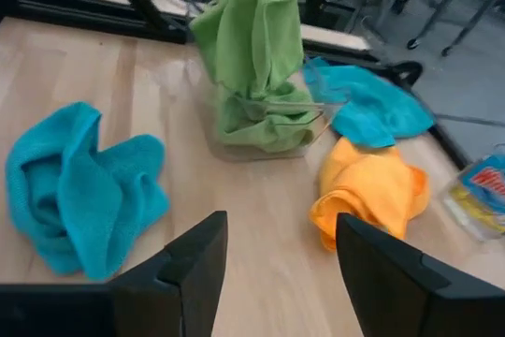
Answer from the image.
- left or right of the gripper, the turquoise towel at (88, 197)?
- I'm going with left.
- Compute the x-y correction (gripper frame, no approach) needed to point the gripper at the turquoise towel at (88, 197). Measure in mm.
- It's 146 millimetres left and 52 millimetres down.
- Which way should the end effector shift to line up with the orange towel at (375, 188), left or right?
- The answer is right.
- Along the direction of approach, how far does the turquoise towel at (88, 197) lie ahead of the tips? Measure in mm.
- 126 millimetres from the fingertips.
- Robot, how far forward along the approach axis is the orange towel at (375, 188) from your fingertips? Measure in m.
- The orange towel at (375, 188) is 0.219 metres ahead.
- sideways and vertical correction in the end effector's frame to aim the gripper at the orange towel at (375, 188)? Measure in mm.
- Move 127 millimetres right and 85 millimetres down.
